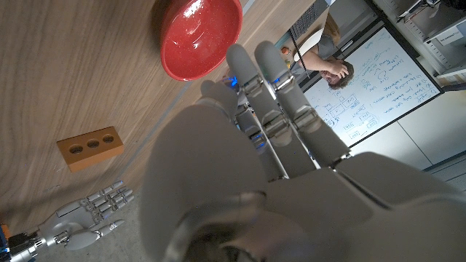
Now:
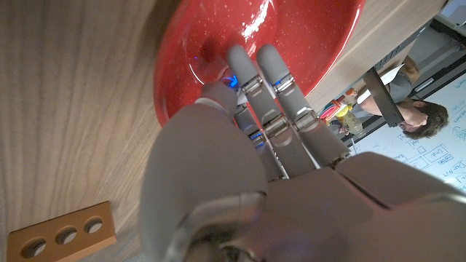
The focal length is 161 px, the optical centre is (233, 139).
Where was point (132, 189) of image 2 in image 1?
[128, 118]
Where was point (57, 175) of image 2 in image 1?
[93, 98]
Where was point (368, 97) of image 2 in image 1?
[302, 56]
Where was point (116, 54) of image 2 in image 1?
[134, 28]
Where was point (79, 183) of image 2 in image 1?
[101, 105]
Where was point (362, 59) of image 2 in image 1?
[275, 26]
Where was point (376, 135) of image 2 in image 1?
[313, 89]
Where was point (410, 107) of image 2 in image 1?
[332, 64]
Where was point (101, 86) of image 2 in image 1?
[125, 43]
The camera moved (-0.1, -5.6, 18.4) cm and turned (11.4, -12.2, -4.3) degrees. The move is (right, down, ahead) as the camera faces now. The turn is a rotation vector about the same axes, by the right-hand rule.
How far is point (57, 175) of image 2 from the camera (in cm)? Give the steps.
In image 1: (93, 98)
Lens distortion: small
Corrected for the turn = (93, 98) rotated by (-11.4, 12.2, 4.3) degrees = (149, 127)
Shift in x = 149 - 57 = 92 px
Pixels from centre = 149 - 233 = -84 px
Depth = (focal length × move right - pixels from centre × move ahead) / shift = (161 × (-0.1) - (-84) × 18.4) / 92 = (-16.1 - (-1545.6)) / 92 = 1529.5 / 92 = 16.6 cm
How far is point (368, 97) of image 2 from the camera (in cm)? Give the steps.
In image 1: (302, 56)
Lens distortion: small, but non-square pixels can throw off triangulation
Estimated depth ≈ 91.8 cm
